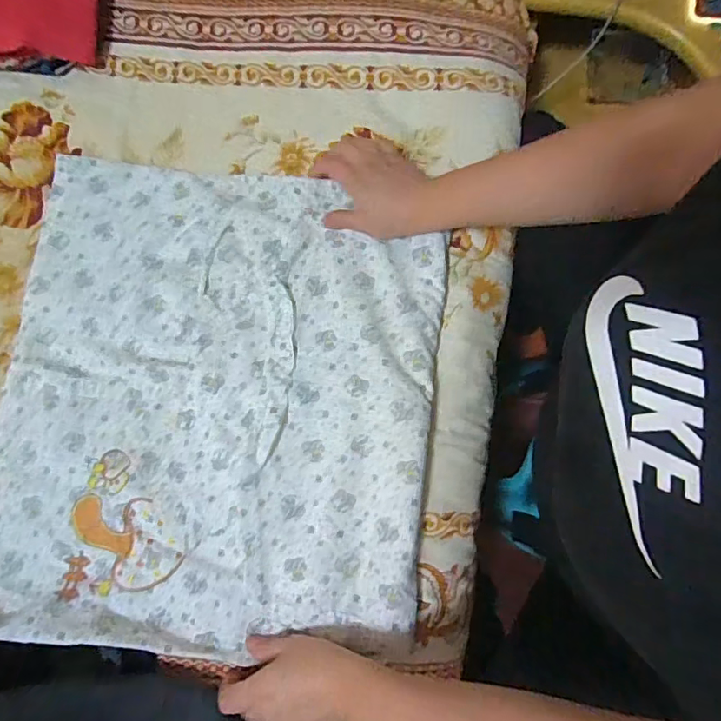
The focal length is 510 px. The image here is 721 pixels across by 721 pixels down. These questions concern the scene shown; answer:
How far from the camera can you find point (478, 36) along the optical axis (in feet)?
1.85

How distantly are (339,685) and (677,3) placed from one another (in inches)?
31.71

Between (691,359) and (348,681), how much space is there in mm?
351

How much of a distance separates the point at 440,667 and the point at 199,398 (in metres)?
0.35

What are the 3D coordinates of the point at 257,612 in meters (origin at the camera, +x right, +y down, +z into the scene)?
(-0.098, 0.238, 0.482)

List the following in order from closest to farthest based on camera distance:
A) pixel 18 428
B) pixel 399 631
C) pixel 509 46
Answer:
pixel 399 631, pixel 18 428, pixel 509 46

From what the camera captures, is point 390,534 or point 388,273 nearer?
point 390,534

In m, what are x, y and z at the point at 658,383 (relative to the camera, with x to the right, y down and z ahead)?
(0.150, 0.011, 0.266)

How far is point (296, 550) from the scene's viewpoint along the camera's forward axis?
1.596ft

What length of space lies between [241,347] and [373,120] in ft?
0.94

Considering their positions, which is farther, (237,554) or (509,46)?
(509,46)

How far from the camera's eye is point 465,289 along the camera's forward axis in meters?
0.54

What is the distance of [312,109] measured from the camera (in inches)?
21.95

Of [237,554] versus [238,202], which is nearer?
[237,554]

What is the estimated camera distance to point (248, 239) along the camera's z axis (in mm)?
544

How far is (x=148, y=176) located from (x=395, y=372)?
1.143ft

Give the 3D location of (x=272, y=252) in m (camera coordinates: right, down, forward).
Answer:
(-0.095, -0.115, 0.541)

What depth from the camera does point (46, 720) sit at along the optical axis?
0.41 metres

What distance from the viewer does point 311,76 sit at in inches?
21.95

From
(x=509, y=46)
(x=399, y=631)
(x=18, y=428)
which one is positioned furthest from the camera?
(x=509, y=46)

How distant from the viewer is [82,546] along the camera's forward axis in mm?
496

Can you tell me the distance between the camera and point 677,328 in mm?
257

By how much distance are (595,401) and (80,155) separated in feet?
1.87
